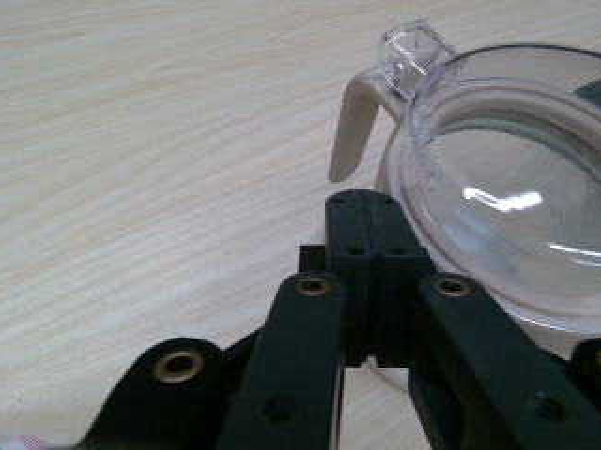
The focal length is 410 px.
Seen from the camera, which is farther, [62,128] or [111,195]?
[62,128]

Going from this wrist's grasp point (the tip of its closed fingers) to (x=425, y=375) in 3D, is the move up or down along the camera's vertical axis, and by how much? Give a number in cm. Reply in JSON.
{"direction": "down", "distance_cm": 3.3}

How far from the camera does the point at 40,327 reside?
0.174 metres

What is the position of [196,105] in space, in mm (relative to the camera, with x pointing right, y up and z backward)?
(-60, 70, -244)

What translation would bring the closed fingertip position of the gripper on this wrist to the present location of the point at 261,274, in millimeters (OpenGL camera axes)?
(-30, -27, -81)

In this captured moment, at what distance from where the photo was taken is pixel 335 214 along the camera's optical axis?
9.8 centimetres

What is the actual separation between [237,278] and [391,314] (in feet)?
0.378

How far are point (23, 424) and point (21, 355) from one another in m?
0.027

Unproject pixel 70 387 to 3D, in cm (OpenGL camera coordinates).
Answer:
(-8.8, -6.2, -16.2)

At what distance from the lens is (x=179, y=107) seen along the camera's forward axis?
24.2 centimetres

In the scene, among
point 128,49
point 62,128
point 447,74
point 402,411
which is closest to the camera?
point 447,74

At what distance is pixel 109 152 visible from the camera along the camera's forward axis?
22.4 centimetres

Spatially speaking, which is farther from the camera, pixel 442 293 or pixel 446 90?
pixel 446 90

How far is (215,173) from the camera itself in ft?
0.714

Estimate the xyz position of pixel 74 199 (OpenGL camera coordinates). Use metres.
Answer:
(-0.110, 0.012, -0.208)

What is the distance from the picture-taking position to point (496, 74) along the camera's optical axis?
0.107 metres

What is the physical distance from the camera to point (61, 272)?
0.614 ft

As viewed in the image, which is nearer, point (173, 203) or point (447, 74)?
point (447, 74)

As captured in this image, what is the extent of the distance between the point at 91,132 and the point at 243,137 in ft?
0.270

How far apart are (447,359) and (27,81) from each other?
0.284 m

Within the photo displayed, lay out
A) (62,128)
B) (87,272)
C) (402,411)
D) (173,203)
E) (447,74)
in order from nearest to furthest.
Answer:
(447,74) < (402,411) < (87,272) < (173,203) < (62,128)

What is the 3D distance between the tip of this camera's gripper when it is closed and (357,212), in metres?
0.009

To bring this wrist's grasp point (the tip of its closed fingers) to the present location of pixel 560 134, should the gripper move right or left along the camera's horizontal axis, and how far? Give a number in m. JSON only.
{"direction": "right", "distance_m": 0.062}

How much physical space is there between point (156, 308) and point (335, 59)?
192mm

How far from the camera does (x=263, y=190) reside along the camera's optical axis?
21.2 centimetres

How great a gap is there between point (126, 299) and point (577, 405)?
0.173 meters

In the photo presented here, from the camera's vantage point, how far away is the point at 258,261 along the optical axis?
191 millimetres
